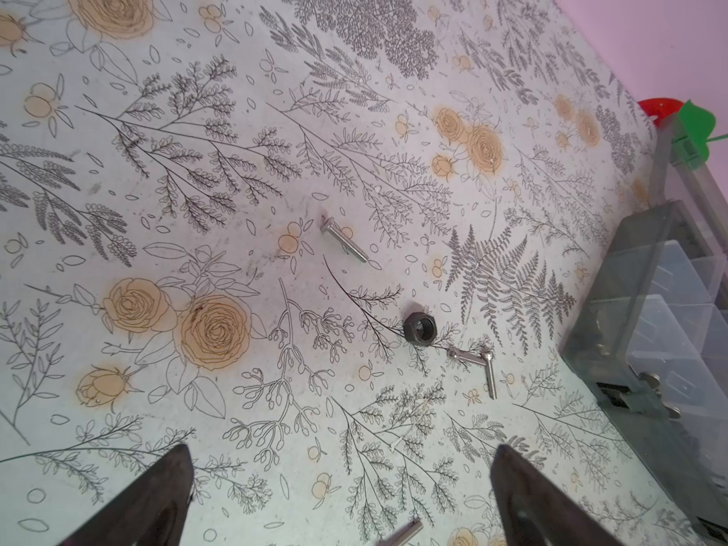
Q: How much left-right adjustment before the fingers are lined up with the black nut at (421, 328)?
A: Right: 5.4 cm
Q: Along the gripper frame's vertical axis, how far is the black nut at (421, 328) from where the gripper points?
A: Down: 4.1 cm
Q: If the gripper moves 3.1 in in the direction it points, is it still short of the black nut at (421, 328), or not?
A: Yes
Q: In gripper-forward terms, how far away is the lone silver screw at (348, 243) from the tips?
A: Approximately 13.2 cm
